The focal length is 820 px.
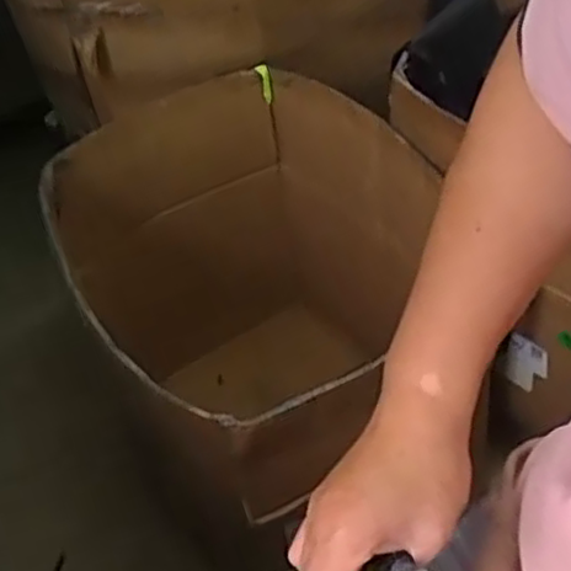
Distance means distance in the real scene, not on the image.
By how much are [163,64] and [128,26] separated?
0.266 ft

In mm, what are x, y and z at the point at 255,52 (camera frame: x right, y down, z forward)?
(-46, -357, 1257)

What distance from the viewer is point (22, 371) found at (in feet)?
4.64

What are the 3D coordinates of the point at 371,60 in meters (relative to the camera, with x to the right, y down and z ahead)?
(0.140, -0.369, 1.341)

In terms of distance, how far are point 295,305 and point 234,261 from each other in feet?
0.49

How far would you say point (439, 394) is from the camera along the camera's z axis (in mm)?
405

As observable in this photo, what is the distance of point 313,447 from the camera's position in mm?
821

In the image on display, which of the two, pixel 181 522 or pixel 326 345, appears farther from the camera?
pixel 326 345

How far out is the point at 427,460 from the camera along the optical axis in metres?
0.39

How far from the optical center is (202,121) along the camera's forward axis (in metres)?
1.14

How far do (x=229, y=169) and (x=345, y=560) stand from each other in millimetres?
893

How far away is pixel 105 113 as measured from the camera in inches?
49.95

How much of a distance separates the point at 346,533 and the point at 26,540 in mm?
931

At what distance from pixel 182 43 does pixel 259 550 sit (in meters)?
0.74

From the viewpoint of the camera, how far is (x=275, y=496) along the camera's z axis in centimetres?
83.3

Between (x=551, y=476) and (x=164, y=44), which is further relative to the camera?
(x=164, y=44)

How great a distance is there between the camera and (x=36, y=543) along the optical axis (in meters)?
1.19

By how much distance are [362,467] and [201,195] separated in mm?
868

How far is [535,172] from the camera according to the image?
16.36 inches

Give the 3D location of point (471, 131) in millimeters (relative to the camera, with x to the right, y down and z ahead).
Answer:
(99, -82, 433)

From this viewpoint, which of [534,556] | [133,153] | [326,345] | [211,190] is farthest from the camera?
[326,345]

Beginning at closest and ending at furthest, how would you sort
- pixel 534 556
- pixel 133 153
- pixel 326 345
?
1. pixel 534 556
2. pixel 133 153
3. pixel 326 345

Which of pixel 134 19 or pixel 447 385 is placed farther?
pixel 134 19
